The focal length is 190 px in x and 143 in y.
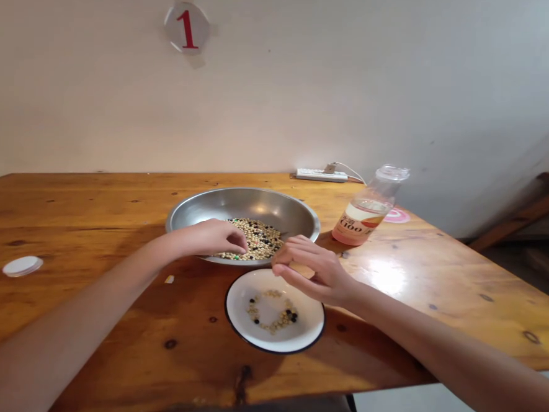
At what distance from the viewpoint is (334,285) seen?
0.675 ft

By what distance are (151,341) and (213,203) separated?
0.903 feet

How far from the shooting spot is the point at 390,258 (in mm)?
387

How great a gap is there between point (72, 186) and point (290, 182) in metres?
0.66

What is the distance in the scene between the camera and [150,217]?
0.40 metres

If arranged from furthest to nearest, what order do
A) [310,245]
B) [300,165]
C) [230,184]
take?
1. [300,165]
2. [230,184]
3. [310,245]

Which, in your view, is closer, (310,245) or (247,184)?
(310,245)

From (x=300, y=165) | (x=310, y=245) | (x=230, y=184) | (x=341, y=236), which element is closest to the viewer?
(x=310, y=245)

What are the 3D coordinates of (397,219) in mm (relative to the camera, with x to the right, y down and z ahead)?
(291, 44, 518)

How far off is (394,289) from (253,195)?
300 millimetres

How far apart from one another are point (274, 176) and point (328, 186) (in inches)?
7.30

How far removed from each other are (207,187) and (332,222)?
1.218 feet

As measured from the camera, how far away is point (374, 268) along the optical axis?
13.98 inches

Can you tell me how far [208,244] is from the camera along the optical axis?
0.22 metres

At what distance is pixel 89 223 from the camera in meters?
0.35

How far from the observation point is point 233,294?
23.2 cm

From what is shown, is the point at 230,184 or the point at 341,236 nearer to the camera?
the point at 341,236

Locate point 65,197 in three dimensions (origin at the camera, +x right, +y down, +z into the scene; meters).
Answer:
(-0.540, -0.032, 0.429)

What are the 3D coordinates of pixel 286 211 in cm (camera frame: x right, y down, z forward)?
(2.1, 1.3, 38.2)

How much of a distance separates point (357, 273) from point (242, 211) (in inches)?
9.53

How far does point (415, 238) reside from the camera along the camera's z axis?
455 mm

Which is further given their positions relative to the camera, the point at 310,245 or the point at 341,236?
the point at 341,236

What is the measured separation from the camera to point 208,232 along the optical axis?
9.10 inches
